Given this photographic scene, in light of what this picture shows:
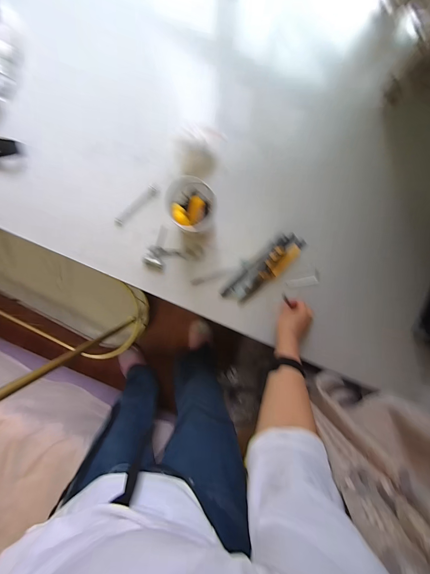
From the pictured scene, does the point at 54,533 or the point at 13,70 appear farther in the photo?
the point at 13,70

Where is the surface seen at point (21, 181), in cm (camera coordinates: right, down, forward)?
(-47.6, -26.2, 64.4)

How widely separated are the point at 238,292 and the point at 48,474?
0.767 metres

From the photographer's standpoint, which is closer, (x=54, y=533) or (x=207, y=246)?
(x=54, y=533)

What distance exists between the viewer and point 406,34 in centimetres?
60.6

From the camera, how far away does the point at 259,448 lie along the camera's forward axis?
32.9 cm

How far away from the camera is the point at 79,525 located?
30.7cm

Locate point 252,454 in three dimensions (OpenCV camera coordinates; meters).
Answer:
(0.045, 0.200, 0.332)

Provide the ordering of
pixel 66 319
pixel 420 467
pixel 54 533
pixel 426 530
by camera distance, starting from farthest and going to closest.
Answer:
pixel 66 319
pixel 420 467
pixel 54 533
pixel 426 530

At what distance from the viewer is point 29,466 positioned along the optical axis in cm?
78.5

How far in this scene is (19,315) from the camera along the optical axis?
114.0 centimetres

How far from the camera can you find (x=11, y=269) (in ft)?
3.712

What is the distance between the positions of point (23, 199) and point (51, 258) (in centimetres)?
52.4

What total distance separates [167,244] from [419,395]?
69.7cm

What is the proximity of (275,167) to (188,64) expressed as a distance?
521 mm

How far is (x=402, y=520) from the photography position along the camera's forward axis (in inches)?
10.56

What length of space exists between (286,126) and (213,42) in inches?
15.29

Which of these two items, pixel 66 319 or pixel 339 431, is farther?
pixel 66 319

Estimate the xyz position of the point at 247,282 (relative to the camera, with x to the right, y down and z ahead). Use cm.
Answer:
(7.3, -1.3, 61.5)

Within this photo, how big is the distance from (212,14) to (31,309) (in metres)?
1.262

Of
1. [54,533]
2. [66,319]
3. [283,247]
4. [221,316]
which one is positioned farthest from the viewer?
[66,319]

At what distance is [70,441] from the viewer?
2.662ft

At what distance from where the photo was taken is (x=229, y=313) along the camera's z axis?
633 mm
